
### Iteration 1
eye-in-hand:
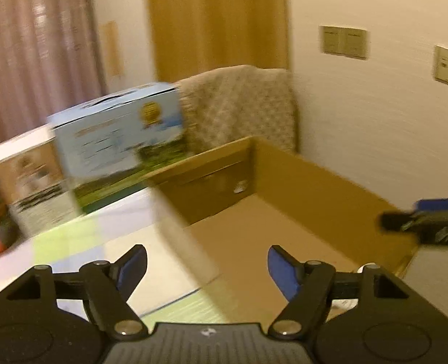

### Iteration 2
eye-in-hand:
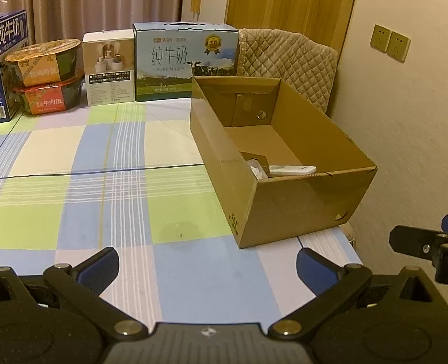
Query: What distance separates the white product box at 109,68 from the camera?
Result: 23.2 in
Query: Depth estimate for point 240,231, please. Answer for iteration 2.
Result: 14.4 in
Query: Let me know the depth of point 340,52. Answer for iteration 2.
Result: 36.5 in
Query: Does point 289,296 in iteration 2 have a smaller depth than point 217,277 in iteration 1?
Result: No
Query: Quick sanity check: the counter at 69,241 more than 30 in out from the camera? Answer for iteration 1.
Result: No
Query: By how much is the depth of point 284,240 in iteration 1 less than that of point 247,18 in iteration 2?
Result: 12.6 in
